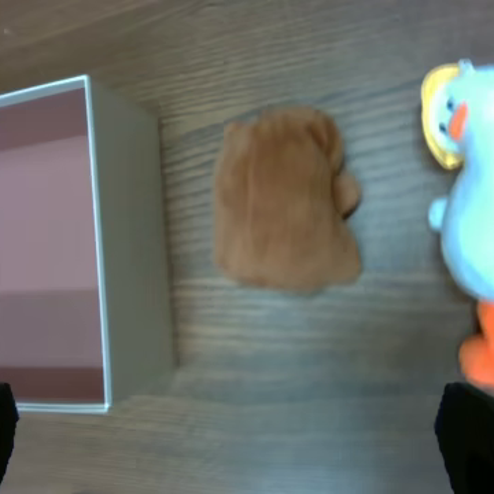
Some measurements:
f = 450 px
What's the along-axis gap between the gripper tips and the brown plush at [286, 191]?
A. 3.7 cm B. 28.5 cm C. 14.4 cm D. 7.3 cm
C
